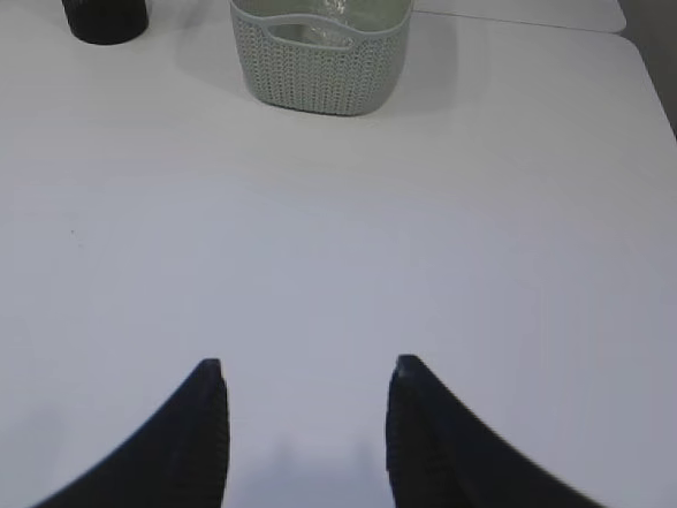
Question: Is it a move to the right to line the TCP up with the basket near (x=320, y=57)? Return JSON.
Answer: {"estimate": true}

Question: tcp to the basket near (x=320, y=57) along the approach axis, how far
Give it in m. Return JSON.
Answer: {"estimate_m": 0.387}

